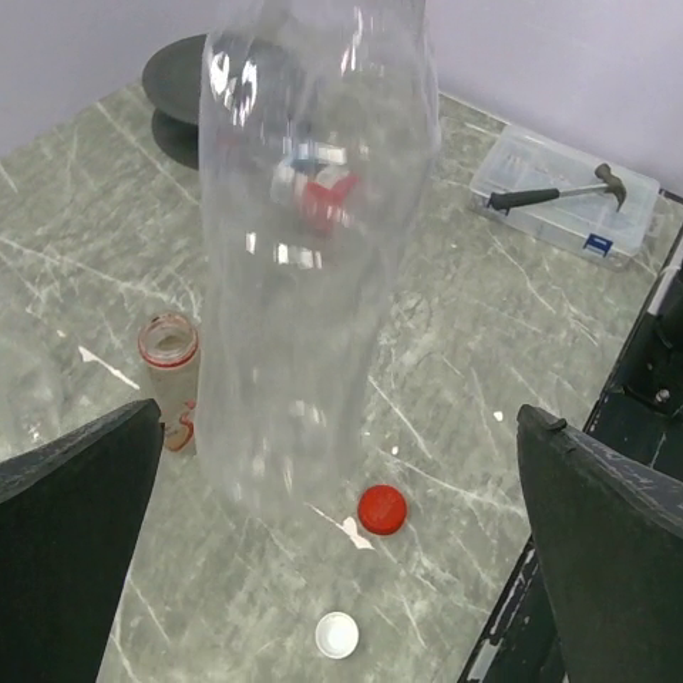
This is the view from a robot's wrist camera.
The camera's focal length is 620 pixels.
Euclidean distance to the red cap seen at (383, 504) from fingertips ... 37 centimeters
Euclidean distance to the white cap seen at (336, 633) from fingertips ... 35 centimeters
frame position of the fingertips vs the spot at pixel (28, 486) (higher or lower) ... higher
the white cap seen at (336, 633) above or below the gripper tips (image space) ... below
